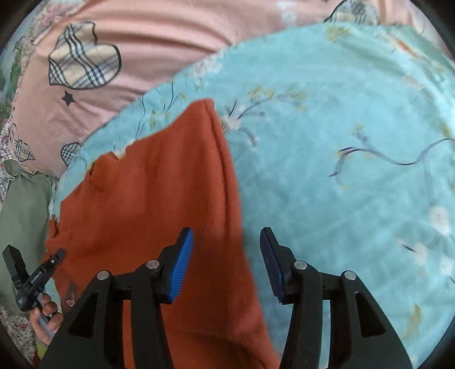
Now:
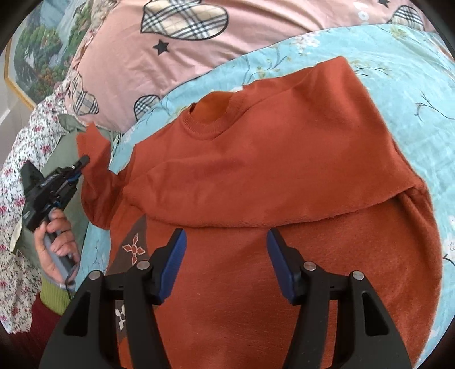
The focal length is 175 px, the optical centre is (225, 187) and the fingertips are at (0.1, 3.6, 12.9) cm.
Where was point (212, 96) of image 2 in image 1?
[102, 160]
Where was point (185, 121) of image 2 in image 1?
[88, 185]
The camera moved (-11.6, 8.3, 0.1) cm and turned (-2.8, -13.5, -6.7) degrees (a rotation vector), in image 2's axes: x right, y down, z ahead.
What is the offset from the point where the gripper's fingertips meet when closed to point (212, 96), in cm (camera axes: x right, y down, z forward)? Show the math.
Same point in image 1: (102, 160)
Lens distortion: too large to triangulate
Depth by eye ≈ 27.5 cm
Right of the camera ≈ -2.2 cm
Down from the camera ≈ -15.9 cm
From the fingertips = (right, down, depth) - fingertips = (-2.2, -15.9, 27.5) - (0.1, 3.6, 12.9) = (-2.3, -19.5, 14.6) cm
Between the fingers? no
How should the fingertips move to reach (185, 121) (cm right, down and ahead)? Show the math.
Same point in image 1: (88, 185)
Lens distortion: large, but it has little effect on this depth
Without the rotation = (88, 185) rotated by (2.8, 13.5, 6.7) degrees = (146, 166)
Disparity in y = 166 - 121 = 45 px
Pixels from centre = 166 - 187 = -21 px
Depth = (focal length * move down - pixels from centre * move ahead) / disparity = (175 * 8.3 - (-21) * 0.1) / 45 = (1452.5 - (-2.1)) / 45 = 1454.6 / 45 = 32.3 cm
Right of the camera ≈ -7.9 cm
Down from the camera ≈ -13.0 cm
From the fingertips = (right, down, depth) - fingertips = (-7.9, -13.0, 32.3) - (0.1, 3.6, 12.9) = (-8.0, -16.6, 19.4) cm
Between the fingers? no
